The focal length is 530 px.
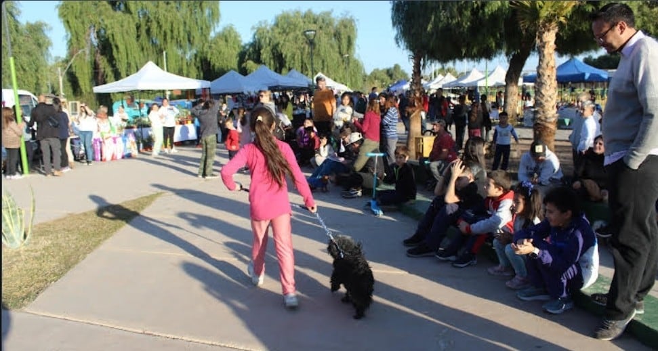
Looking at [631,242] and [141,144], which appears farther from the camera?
[141,144]

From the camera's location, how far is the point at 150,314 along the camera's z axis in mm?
4449

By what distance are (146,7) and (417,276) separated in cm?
3218

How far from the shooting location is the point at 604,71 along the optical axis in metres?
27.0

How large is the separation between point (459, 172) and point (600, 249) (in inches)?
68.9

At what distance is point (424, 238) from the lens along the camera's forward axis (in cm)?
602

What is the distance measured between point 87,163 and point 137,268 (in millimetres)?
10686

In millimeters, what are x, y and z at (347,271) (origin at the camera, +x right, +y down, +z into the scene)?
(151, 792, 4348)

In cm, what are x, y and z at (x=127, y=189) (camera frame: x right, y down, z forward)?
(-411, 28, 1075)

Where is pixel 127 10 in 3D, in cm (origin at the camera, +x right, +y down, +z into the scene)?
(-1242, -1018, 3247)

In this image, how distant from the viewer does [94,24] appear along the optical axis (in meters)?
31.6

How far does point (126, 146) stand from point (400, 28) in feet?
34.6

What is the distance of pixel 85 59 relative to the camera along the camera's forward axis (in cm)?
3212

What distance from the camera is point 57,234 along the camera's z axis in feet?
23.0

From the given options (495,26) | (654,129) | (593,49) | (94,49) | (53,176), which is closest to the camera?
(654,129)

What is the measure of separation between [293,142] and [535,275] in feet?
30.5

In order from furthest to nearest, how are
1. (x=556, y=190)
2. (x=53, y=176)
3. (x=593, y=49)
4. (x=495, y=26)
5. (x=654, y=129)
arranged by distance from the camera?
(x=593, y=49), (x=495, y=26), (x=53, y=176), (x=556, y=190), (x=654, y=129)

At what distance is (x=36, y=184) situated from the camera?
11.6m

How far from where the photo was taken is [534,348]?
11.9 ft

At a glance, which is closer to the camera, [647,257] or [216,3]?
[647,257]

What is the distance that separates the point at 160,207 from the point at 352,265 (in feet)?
17.8

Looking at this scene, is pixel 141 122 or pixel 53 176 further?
pixel 141 122

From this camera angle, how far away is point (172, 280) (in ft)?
17.3
